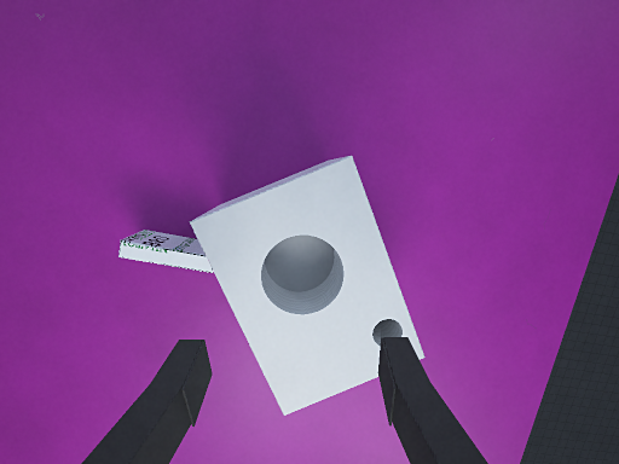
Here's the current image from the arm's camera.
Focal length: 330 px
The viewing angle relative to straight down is 12°.
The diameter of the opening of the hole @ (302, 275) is 3.9 centimetres.
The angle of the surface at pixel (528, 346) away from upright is 90°.
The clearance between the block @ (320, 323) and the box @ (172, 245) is 0.8 centimetres.
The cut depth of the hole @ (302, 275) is 3.0 centimetres.
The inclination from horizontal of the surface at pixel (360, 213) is 0°.
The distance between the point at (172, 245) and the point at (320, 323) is 10.1 centimetres.
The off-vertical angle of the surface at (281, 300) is 0°.
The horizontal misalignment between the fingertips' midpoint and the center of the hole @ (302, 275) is 2.0 centimetres.
